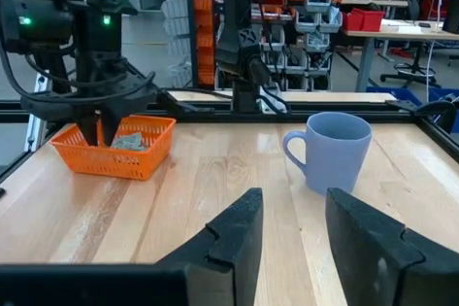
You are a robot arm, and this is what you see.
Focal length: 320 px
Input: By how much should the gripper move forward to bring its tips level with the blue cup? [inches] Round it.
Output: 11
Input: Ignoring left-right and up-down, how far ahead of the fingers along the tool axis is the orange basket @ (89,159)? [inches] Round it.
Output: 12
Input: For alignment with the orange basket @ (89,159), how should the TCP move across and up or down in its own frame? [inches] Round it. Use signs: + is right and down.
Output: -10, 5
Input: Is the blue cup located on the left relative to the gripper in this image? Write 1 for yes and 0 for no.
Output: 0
